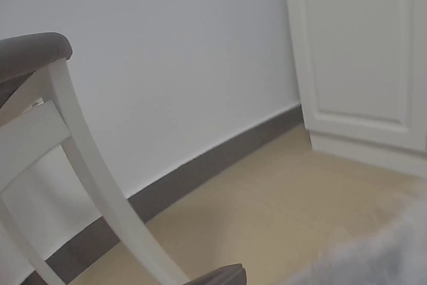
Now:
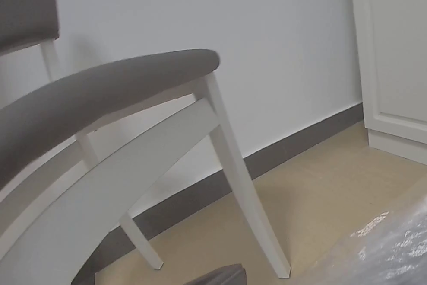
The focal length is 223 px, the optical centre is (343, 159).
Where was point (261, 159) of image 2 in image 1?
[187, 175]
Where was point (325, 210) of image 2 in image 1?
[259, 231]
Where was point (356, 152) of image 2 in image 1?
[297, 157]
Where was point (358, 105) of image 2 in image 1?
[298, 106]
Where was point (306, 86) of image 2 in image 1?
[236, 86]
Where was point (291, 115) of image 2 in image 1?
[219, 120]
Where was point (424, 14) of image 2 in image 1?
out of view
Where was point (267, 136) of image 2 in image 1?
[191, 146]
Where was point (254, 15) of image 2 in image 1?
[171, 5]
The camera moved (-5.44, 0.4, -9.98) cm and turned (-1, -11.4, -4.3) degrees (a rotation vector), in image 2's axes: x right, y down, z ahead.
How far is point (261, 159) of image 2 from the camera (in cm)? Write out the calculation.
In image 1: (187, 175)
Lens distortion: too large to triangulate
Depth by eye ≈ 78.7 cm
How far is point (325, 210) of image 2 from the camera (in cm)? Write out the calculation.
In image 1: (259, 231)
Lens distortion: too large to triangulate
Depth by eye ≈ 61.1 cm
